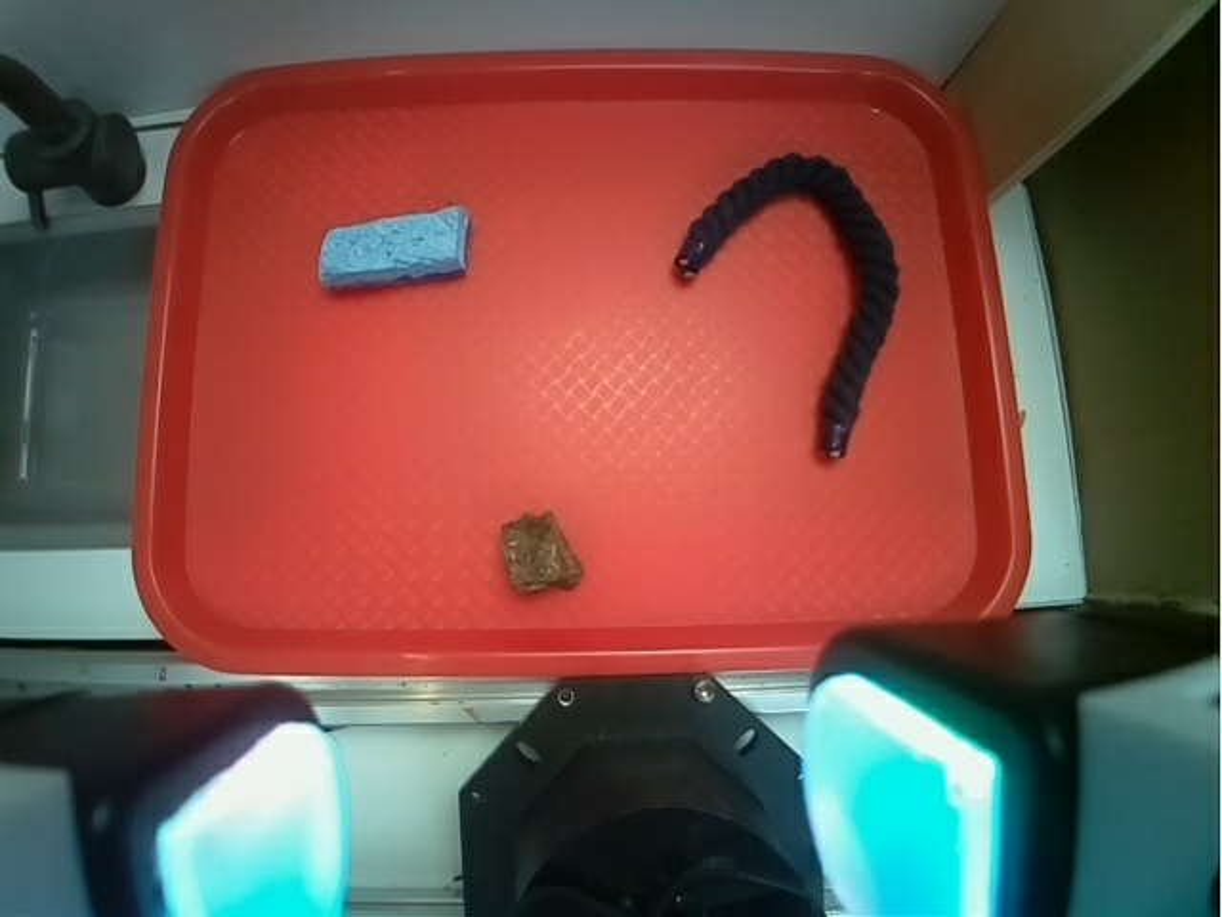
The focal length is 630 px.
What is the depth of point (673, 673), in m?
0.274
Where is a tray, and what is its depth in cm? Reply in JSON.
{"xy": [575, 648], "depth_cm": 27.5}
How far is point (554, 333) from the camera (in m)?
0.305
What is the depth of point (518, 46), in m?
0.308
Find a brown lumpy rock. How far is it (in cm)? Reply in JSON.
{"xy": [543, 553], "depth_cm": 28.2}
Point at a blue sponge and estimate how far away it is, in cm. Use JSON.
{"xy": [394, 247], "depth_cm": 29.8}
